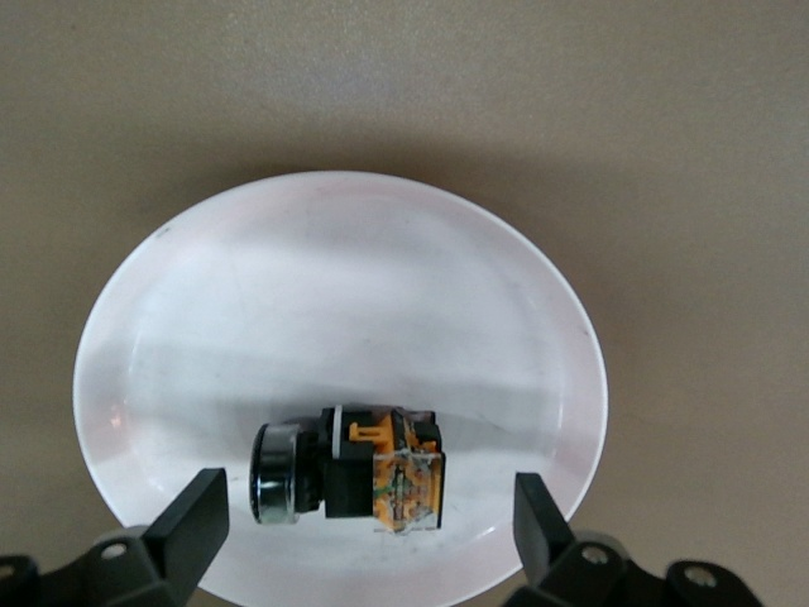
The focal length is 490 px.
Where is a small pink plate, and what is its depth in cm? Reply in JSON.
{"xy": [343, 291], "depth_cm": 17.2}
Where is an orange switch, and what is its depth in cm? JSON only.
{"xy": [355, 467], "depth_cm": 16.4}
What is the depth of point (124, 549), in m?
0.107
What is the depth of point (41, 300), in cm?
17.2
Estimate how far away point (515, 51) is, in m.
0.148
